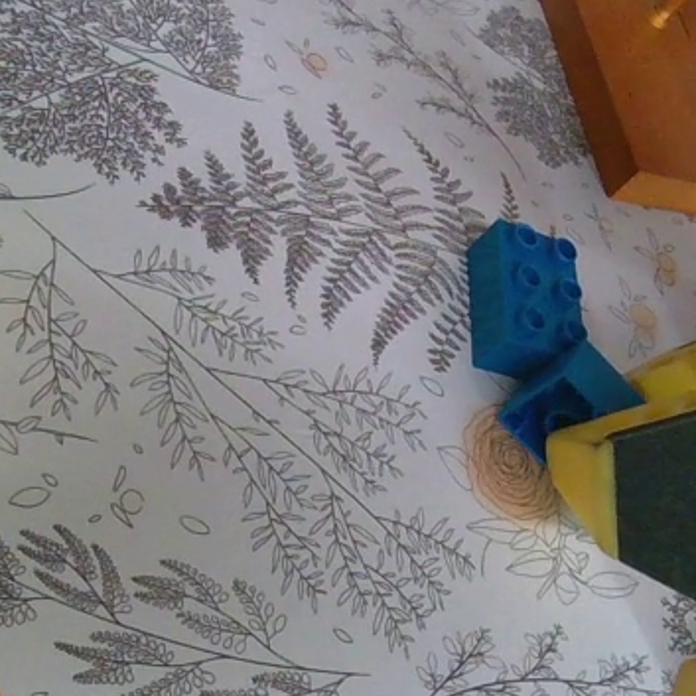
Prompt: Measure longest side of the blue lego at x=523, y=277. Reply in plain English.
Response: Taking its longest dimension, the blue lego at x=523, y=277 measures about 5.0 centimetres.

Prompt: Depth to the blue lego at x=523, y=277, please. Reply in plain English.
Response: The camera's distance to the blue lego at x=523, y=277 comes out to 24.4 centimetres.

Prompt: Does a 9 centimetres opening suffice to grasp the blue lego at x=523, y=277 across its width?
Response: yes

